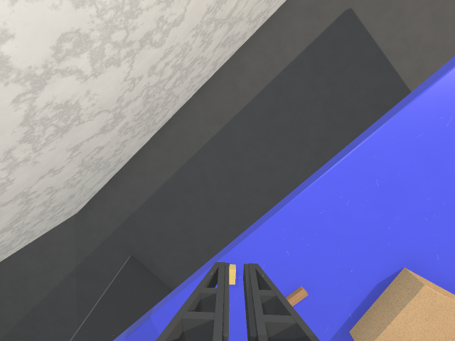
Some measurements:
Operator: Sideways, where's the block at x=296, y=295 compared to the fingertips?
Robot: 12.3 cm to the right
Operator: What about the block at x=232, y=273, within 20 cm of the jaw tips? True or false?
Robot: false
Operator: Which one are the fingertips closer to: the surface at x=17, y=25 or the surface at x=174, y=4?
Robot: the surface at x=17, y=25
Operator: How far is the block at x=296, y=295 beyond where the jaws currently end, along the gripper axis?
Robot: 26.8 cm
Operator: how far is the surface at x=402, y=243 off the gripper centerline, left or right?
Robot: 30.9 cm to the right
